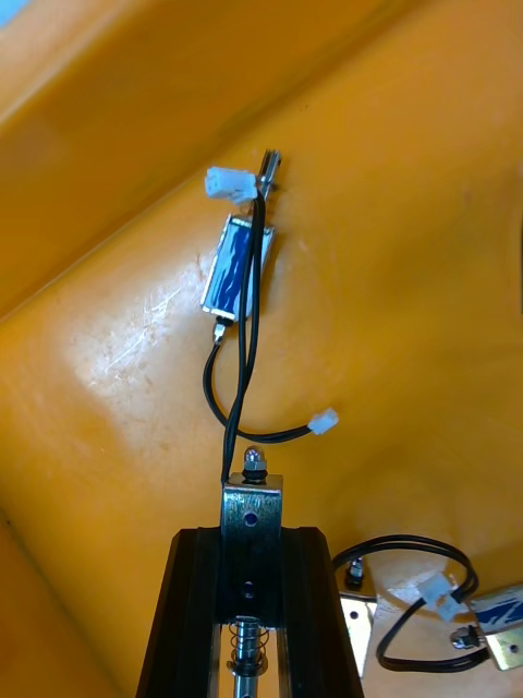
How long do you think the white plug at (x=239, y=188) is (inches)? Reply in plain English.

The object referred to as the white plug at (x=239, y=188) is roughly 0.6 in long.

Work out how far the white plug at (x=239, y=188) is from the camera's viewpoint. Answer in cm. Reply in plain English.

The camera sees the white plug at (x=239, y=188) at a depth of 13.1 cm.

